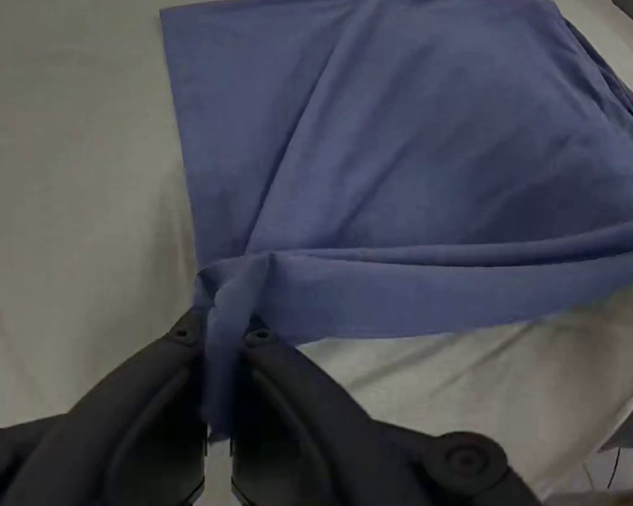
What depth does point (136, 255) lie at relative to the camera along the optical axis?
6.74 inches

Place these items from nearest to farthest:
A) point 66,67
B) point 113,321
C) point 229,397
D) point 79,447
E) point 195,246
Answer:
1. point 79,447
2. point 229,397
3. point 113,321
4. point 195,246
5. point 66,67

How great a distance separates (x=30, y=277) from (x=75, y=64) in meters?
0.23

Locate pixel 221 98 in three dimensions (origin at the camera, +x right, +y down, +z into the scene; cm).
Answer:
(-6.8, -11.4, 23.0)

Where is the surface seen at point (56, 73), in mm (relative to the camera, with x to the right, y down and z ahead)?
(-244, -164, 229)

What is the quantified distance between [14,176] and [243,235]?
17.6cm

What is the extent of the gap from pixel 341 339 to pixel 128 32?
1.169ft

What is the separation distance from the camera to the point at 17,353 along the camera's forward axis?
0.13m

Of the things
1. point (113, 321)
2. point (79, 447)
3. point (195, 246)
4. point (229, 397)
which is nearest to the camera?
point (79, 447)

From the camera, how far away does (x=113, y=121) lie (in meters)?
0.21

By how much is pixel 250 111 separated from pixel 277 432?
210 mm

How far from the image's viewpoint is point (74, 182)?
18.3 cm

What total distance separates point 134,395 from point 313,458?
41 mm

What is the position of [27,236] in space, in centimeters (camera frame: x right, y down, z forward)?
(-17.4, -0.1, 16.0)

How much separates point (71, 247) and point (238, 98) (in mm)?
159

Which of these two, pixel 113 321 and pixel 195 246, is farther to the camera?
pixel 195 246

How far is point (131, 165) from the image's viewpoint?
0.20 metres

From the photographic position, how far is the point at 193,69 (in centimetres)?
24.3

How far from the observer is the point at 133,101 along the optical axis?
0.22m

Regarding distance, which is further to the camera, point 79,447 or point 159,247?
point 159,247

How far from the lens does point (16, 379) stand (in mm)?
126

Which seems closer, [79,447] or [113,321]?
[79,447]

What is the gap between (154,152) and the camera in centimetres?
20.4
